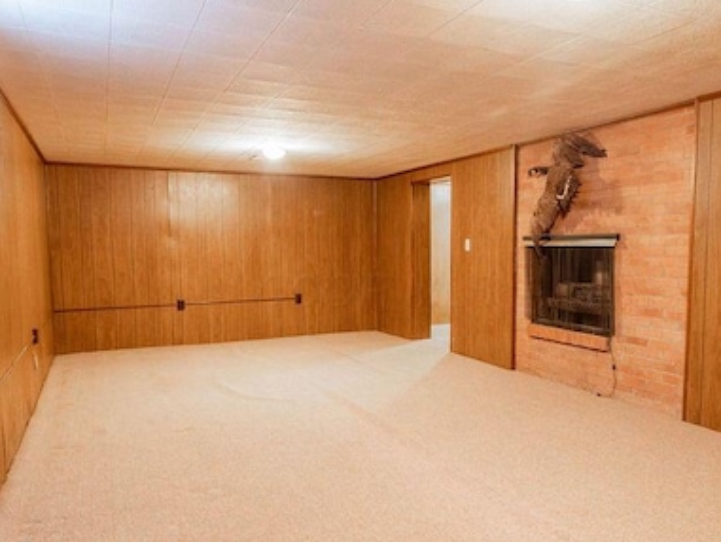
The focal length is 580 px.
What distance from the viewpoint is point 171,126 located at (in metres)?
4.68

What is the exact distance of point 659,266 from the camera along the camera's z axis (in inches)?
165

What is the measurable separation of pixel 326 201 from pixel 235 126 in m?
3.33

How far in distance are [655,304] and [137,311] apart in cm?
563

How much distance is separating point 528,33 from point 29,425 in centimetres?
400

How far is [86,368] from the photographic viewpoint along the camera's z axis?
590cm

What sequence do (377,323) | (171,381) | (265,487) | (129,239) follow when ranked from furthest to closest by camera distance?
(377,323) > (129,239) > (171,381) > (265,487)

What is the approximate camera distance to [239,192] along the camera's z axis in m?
7.48

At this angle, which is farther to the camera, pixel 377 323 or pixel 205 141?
pixel 377 323

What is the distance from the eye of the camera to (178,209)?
7.18 m

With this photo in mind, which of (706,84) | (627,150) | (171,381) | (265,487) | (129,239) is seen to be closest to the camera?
(265,487)

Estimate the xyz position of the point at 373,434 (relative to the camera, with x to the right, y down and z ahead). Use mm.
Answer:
(89, 1075, 3738)

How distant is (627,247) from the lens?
4.43m

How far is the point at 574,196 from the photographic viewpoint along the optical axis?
15.8 ft

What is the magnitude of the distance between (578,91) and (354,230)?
186 inches

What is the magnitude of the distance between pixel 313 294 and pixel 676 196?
4894 millimetres

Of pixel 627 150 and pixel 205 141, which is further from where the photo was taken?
pixel 205 141

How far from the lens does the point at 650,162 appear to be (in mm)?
4245

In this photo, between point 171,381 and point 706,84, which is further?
point 171,381

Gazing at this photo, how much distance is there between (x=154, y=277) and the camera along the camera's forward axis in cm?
709

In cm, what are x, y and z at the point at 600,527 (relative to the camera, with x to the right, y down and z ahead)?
(106, 113, 247)

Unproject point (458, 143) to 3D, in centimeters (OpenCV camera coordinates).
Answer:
(93, -119, 541)

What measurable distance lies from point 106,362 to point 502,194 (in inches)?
176
